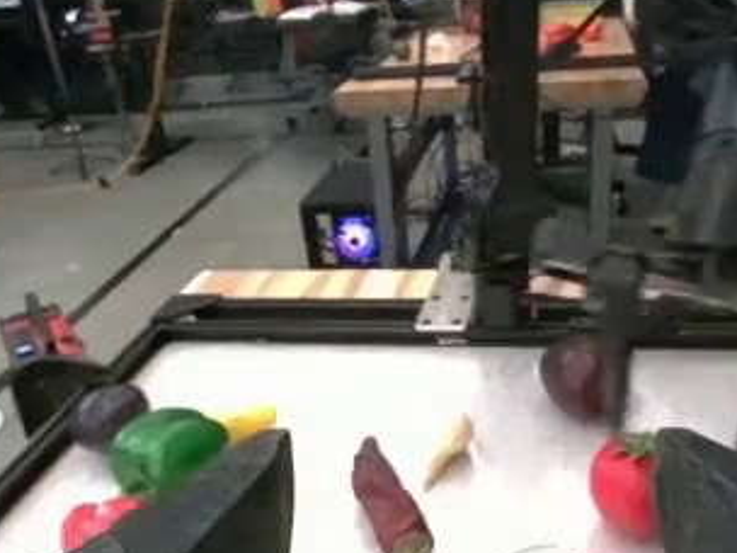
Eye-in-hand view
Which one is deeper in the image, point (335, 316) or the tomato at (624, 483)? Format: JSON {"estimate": "point (335, 316)"}
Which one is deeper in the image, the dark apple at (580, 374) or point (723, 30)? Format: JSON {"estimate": "dark apple at (580, 374)"}
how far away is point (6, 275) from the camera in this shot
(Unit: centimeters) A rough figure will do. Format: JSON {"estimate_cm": 348}
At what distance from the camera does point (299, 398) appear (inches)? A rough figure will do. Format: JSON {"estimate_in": 28}
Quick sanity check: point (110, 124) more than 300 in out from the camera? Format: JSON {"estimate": false}
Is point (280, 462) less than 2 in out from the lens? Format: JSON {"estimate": false}
